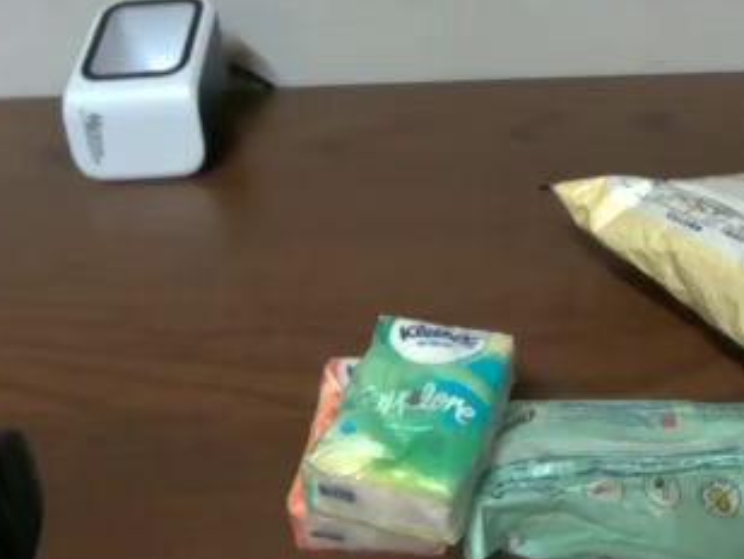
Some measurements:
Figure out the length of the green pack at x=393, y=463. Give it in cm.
It comes to about 7.2 cm.
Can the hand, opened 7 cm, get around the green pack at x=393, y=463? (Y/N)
Y
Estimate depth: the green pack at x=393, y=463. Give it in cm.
I'd estimate 24.0 cm.
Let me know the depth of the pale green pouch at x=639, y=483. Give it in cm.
That's 24.9 cm.
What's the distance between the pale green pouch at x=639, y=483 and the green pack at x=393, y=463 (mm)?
~79 mm
